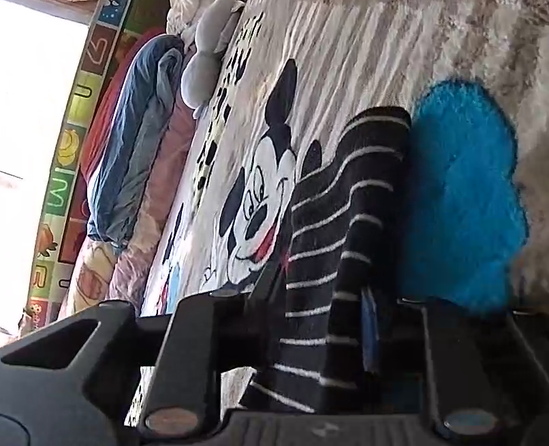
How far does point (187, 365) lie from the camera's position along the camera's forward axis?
0.250ft

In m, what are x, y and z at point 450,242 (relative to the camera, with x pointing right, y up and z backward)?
(0.043, -0.006, -0.121)

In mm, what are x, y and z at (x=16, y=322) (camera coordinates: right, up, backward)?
(-1017, -416, -1803)

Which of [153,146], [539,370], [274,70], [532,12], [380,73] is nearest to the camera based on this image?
[539,370]

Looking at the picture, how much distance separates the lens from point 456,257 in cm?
11.8

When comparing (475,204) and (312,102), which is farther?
(312,102)

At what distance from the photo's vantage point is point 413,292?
4.94 inches

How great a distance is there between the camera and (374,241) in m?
0.120

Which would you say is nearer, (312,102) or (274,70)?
(312,102)

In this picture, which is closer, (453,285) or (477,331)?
(477,331)

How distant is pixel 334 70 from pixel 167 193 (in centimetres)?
99.5

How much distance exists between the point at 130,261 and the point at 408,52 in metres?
1.226

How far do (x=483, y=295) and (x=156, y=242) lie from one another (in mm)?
1199

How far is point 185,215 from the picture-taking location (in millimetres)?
765

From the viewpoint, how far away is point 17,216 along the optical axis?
71.34 inches

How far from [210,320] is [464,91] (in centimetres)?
9.4

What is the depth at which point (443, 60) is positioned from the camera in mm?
147

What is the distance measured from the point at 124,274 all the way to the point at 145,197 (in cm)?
22.8

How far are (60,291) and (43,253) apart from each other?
0.165 meters

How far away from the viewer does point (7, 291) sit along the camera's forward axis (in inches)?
71.78

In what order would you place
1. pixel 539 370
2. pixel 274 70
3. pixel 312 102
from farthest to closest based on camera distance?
pixel 274 70 → pixel 312 102 → pixel 539 370

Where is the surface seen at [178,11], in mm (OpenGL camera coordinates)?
(-253, 529, -1201)

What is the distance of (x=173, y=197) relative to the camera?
3.953 feet
